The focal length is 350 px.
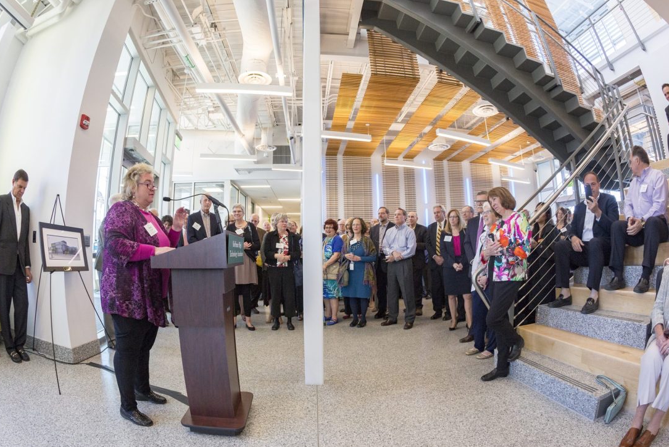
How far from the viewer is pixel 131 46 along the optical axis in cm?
558

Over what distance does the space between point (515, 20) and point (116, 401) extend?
7.25m

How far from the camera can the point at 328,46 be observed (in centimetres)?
623

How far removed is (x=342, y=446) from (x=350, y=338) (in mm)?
2219

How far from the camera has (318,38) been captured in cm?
304

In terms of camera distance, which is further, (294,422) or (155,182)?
(155,182)

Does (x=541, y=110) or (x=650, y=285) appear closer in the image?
(x=650, y=285)

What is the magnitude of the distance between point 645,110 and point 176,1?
9365mm

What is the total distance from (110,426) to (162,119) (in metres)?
6.91

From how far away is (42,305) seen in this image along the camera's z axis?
3.38m

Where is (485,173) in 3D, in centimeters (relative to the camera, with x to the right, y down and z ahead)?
(547, -183, 1286)

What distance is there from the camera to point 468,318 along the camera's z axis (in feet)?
13.0

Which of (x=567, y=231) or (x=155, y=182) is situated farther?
(x=155, y=182)

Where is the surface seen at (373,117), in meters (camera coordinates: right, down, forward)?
(0.94, -2.56, 8.47)

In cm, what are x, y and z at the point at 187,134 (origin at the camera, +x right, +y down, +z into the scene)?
(-512, -310, 1220)

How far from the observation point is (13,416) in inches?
83.0

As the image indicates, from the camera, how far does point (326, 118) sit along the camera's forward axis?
11.1 m

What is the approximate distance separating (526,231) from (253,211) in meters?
15.0

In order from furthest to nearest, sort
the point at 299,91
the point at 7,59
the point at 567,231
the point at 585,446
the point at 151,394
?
the point at 299,91 > the point at 7,59 > the point at 567,231 > the point at 151,394 > the point at 585,446

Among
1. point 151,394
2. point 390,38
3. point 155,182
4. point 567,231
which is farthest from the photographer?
point 155,182

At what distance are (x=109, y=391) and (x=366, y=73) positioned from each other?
6974mm

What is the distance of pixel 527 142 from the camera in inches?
417

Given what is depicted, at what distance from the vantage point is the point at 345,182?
1171cm
